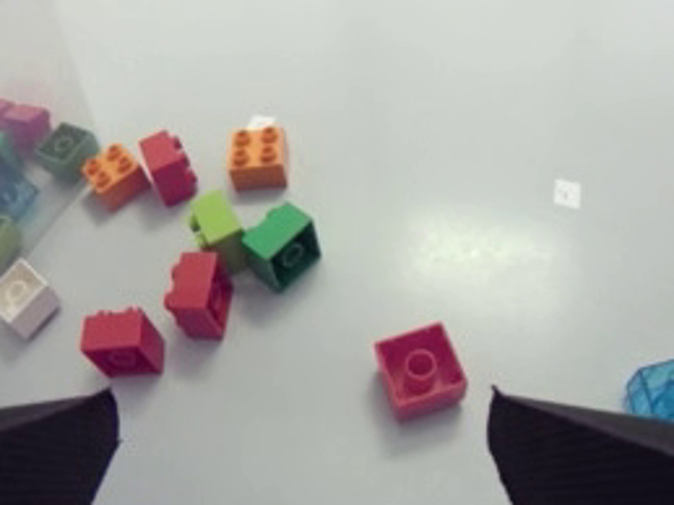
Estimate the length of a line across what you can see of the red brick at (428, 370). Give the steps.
Actual span ≈ 3.4 cm
Edge pixels: (382, 386), (456, 361)
Span in pixels = √((456 - 382)² + (386 - 361)²) = 78 px
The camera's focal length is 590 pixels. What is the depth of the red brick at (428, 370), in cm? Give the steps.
Depth = focal length × actual span / span in pixels = 590 × 3.4 / 78 = 25.7 cm
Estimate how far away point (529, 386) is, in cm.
24.9
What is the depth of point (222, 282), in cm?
29.4
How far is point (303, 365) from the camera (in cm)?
27.5
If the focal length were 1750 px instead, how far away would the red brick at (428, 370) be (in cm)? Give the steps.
Depth = focal length × actual span / span in pixels = 1750 × 3.4 / 78 = 76.3 cm
